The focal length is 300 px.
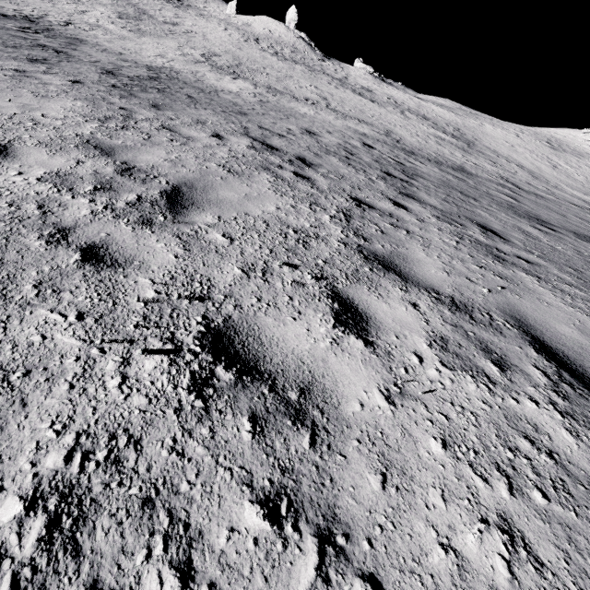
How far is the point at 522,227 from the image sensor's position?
7.29 metres

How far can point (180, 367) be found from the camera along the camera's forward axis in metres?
1.67

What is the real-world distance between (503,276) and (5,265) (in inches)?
200

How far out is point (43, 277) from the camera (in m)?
1.96

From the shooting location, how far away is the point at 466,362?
89.7 inches

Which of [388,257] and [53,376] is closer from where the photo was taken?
[53,376]

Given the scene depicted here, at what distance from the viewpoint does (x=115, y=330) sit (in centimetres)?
176

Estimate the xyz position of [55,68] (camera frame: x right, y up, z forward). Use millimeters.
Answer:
(-6465, 6117, 7973)

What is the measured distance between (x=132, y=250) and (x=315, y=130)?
1252 cm

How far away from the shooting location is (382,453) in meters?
1.55

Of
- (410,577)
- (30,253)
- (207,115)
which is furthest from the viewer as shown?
(207,115)

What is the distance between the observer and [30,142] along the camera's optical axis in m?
3.64

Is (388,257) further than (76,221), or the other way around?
(388,257)

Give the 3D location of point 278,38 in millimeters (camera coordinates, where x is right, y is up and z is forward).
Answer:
(-2505, 39871, 45812)

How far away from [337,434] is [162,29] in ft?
136

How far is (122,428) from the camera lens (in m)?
1.35

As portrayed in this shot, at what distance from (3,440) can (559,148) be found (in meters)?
54.1

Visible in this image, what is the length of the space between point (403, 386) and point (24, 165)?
425cm

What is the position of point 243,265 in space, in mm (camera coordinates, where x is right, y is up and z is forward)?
(-454, 258, 2617)

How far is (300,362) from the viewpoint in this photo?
1.90 m

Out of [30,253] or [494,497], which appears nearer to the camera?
[494,497]

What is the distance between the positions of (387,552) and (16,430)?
5.36 ft

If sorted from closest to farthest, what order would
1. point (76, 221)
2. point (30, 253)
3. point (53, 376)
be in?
point (53, 376) < point (30, 253) < point (76, 221)
